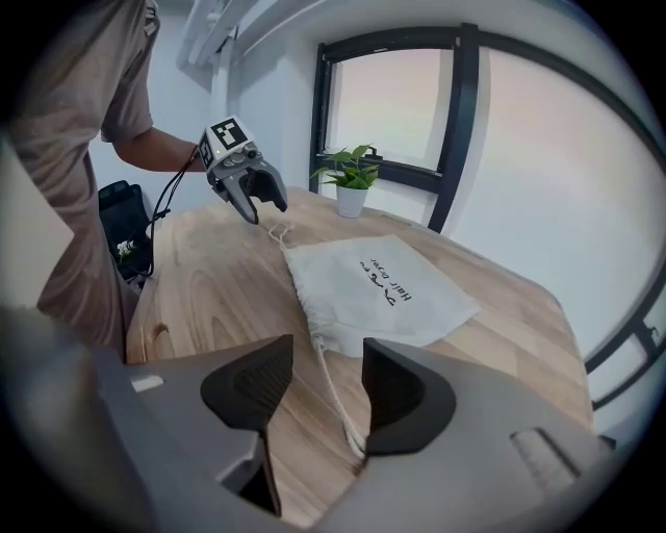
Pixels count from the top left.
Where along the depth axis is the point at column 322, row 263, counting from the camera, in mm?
about 268 millimeters
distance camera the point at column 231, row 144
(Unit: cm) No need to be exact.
about 20 centimeters
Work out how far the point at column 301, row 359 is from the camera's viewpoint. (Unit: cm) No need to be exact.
about 15 centimeters
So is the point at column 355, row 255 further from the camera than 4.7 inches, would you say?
yes
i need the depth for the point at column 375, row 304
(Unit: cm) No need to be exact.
about 21 centimeters
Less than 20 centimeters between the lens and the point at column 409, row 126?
no
